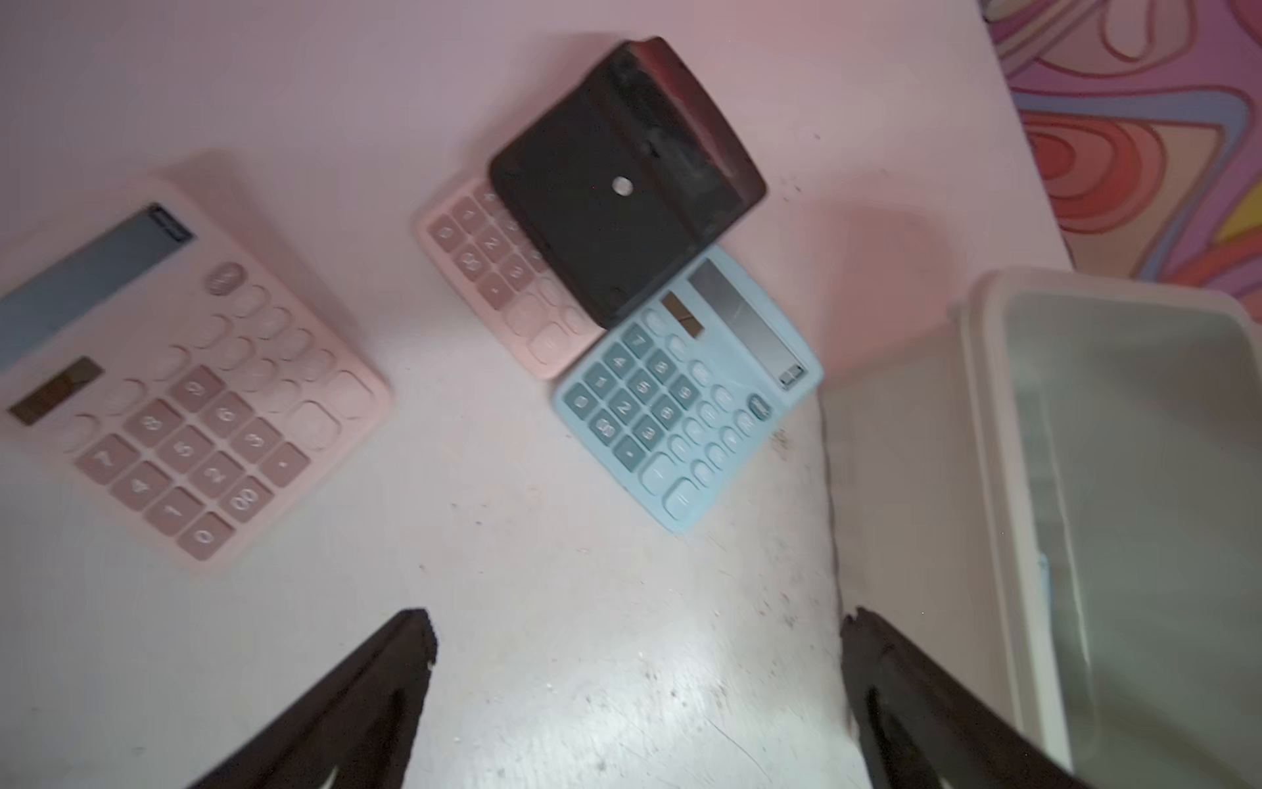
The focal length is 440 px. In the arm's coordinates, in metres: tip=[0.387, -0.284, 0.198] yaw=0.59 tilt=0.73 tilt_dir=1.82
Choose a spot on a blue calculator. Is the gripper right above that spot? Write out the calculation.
Blue calculator: pixel (682, 396)
Where the gripper would land: (546, 541)
Offset right in the picture ≈ 0.079 m
Offset up in the picture ≈ 0.083 m
Picture right, in the arm's axes = (cos(yaw), sin(yaw)) = (cos(0.59), sin(0.59)) = (0.831, 0.556)
Picture up, in the arm's axes = (-sin(yaw), cos(yaw)) = (-0.556, 0.831)
Move = offset right × picture right + offset up × picture up = 0.079 × (0.831, 0.556) + 0.083 × (-0.556, 0.831) = (0.020, 0.113) m
Target = tip + move = (0.387, -0.284) + (0.020, 0.113) = (0.407, -0.171) m
Distance to move = √(0.020² + 0.113²) = 0.115 m
Lined up (within 0.02 m)? 0.115 ≥ 0.02, so no
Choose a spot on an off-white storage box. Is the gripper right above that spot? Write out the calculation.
Off-white storage box: pixel (990, 478)
Where the gripper would land: (546, 541)
Offset right in the picture ≈ 0.184 m
Offset up in the picture ≈ 0.032 m
Picture right, in the arm's axes = (cos(yaw), sin(yaw)) = (cos(0.59), sin(0.59)) = (0.831, 0.556)
Picture up, in the arm's axes = (-sin(yaw), cos(yaw)) = (-0.556, 0.831)
Move = offset right × picture right + offset up × picture up = 0.184 × (0.831, 0.556) + 0.032 × (-0.556, 0.831) = (0.135, 0.129) m
Target = tip + move = (0.387, -0.284) + (0.135, 0.129) = (0.522, -0.155) m
Distance to move = √(0.135² + 0.129²) = 0.187 m
Lined up (within 0.02 m)? 0.187 ≥ 0.02, so no
